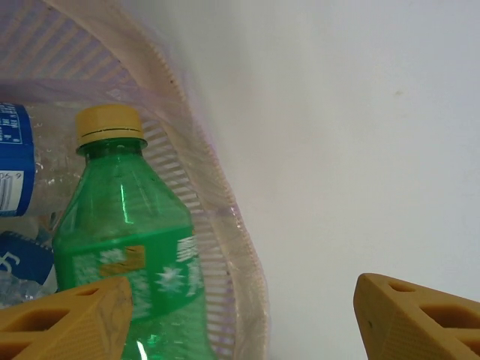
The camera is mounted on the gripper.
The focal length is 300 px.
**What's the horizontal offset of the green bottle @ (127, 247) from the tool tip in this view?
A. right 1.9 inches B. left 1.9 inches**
B.

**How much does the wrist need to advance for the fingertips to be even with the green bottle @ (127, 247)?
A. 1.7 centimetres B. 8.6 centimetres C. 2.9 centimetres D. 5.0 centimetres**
C.

